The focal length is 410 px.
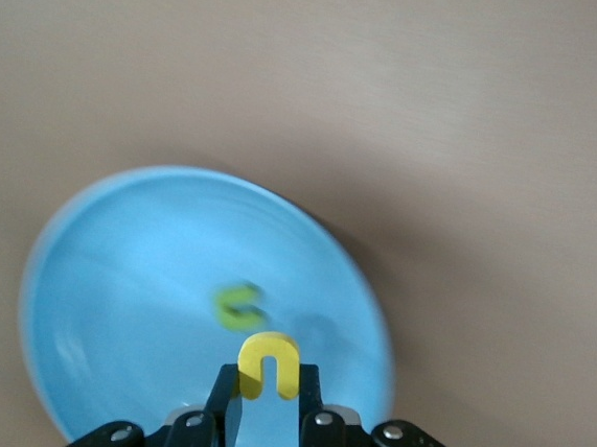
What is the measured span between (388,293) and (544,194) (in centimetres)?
8.5

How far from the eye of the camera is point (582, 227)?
7.31 inches

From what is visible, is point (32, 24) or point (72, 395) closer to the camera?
point (32, 24)

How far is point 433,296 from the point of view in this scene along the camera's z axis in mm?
203

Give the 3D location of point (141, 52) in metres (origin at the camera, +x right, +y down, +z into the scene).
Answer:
(-0.079, -0.086, 0.205)

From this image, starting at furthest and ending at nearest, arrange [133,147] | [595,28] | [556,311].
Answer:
[133,147] > [556,311] > [595,28]

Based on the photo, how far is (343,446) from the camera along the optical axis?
0.338 ft

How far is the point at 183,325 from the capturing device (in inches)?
8.84

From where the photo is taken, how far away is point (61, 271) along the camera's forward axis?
0.710 ft

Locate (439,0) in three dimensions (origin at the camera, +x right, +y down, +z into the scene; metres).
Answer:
(0.061, -0.097, 0.178)

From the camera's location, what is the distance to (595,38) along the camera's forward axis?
17.2 centimetres

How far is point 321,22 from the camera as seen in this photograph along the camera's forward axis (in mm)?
188

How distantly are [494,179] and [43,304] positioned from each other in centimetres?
24.3

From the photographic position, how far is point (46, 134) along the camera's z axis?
22.2 centimetres

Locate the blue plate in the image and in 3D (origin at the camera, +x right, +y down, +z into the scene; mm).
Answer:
[113,292], at (-105, 39, 226)

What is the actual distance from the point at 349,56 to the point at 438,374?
0.543 ft

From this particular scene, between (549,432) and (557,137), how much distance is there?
0.150 metres

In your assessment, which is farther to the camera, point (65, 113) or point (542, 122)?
point (65, 113)
